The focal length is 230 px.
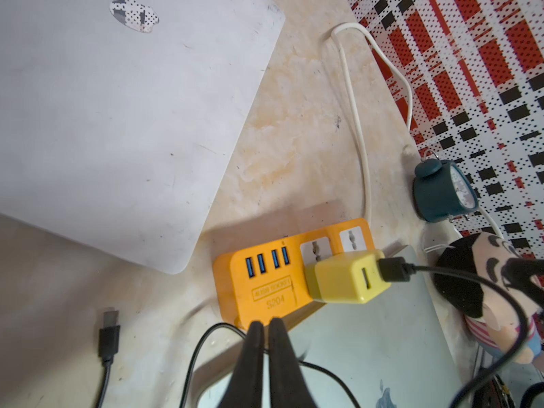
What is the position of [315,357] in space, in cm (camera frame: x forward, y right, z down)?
(18.5, 3.4, 11.5)

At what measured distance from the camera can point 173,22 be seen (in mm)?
185

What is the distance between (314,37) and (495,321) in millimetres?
415

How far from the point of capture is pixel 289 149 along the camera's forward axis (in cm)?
24.7

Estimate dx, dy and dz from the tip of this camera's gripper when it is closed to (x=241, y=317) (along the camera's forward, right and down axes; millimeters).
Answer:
(48, -16, 17)

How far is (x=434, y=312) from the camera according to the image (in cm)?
30.3

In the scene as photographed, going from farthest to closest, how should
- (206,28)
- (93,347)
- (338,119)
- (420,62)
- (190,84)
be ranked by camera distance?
1. (420,62)
2. (338,119)
3. (206,28)
4. (190,84)
5. (93,347)

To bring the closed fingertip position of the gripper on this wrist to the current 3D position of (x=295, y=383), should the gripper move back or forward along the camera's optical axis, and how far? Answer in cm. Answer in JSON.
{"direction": "back", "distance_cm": 3.2}

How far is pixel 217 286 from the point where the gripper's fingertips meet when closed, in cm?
7.8

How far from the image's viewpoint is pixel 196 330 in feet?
0.503

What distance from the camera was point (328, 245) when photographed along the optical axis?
20.2 centimetres

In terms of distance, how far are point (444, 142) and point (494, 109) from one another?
84mm

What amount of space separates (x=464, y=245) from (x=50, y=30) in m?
0.475

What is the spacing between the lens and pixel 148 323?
0.456 feet

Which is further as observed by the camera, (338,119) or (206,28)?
(338,119)

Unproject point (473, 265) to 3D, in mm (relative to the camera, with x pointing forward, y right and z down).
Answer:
(301, 256, 73)

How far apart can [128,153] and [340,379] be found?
229 millimetres

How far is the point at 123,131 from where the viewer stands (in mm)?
145

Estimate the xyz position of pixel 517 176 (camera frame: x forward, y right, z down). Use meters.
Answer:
(0.418, 0.433, -0.046)

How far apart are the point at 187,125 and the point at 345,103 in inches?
9.94

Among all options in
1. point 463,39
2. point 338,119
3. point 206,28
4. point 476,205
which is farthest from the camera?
point 463,39

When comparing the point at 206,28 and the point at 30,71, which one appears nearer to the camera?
the point at 30,71

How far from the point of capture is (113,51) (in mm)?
153

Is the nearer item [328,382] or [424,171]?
[328,382]

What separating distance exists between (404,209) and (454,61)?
0.927 feet

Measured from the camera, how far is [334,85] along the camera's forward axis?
0.330m

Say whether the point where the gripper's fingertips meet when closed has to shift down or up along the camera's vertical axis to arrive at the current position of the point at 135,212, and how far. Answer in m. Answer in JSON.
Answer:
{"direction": "up", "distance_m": 0.045}
